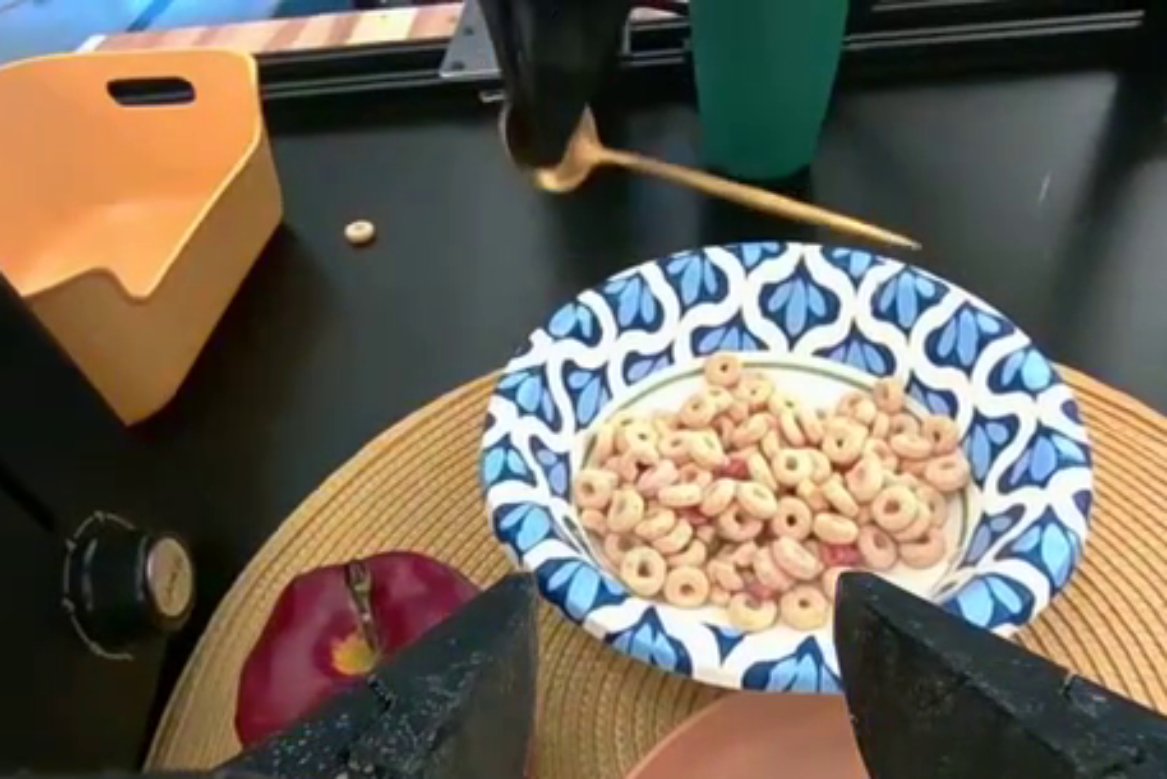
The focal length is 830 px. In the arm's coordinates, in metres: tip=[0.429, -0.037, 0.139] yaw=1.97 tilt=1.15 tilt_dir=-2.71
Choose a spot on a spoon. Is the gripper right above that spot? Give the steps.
Spoon: at (721, 185)
Spot straight below the gripper: below the picture
Error right in the picture ≈ 0.035 m
Error up in the picture ≈ 0.337 m
Picture right, in the arm's axes = (cos(yaw), sin(yaw)) = (cos(1.97), sin(1.97)) = (-0.389, 0.921)
Picture up, in the arm's axes = (-sin(yaw), cos(yaw)) = (-0.921, -0.389)
Move = error right * picture right + error up * picture up = 0.035 * (-0.389, 0.921) + 0.337 * (-0.921, -0.389) = (-0.324, -0.099) m
Goal = tip + move = (0.429, -0.037) + (-0.324, -0.099) = (0.105, -0.136) m
Length of the move = sqrt((-0.324)^2 + (-0.099)^2) = 0.339 m
Lined up (within 0.02 m)? 0.339 >= 0.02, so no
